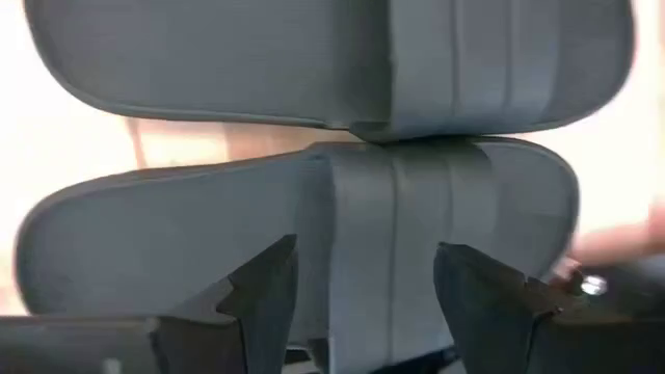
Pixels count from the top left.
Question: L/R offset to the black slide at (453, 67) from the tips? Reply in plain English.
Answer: Seen from the wrist camera, the black slide at (453, 67) is offset from the fingertips by 0.028 metres to the right.

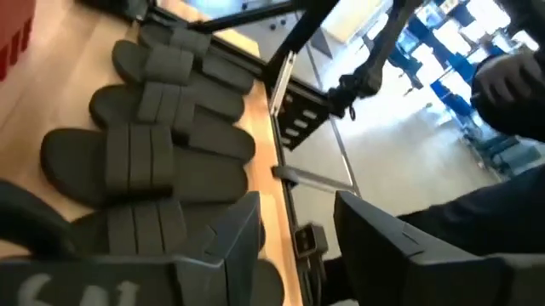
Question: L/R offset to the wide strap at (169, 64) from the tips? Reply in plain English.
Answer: Seen from the wrist camera, the wide strap at (169, 64) is offset from the fingertips by 0.186 metres to the left.

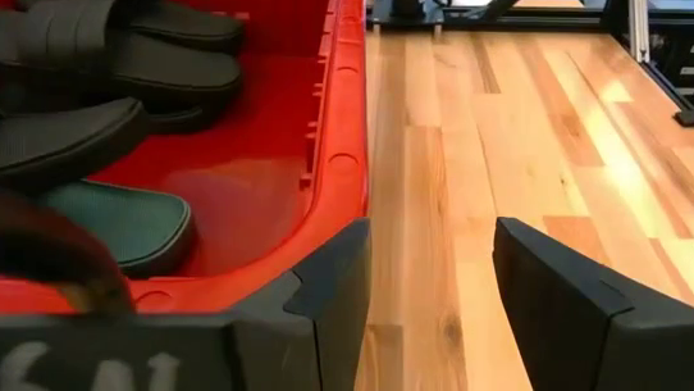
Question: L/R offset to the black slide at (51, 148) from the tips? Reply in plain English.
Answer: Seen from the wrist camera, the black slide at (51, 148) is offset from the fingertips by 0.237 metres to the left.

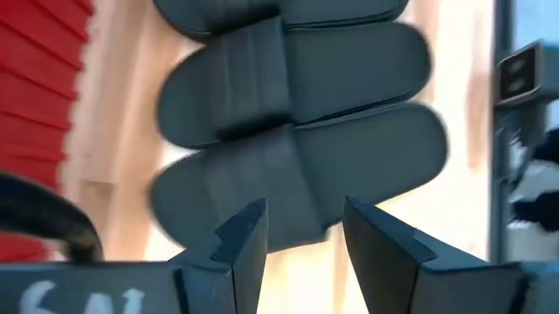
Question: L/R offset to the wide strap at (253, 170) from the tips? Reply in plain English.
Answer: Seen from the wrist camera, the wide strap at (253, 170) is offset from the fingertips by 0.031 metres to the left.

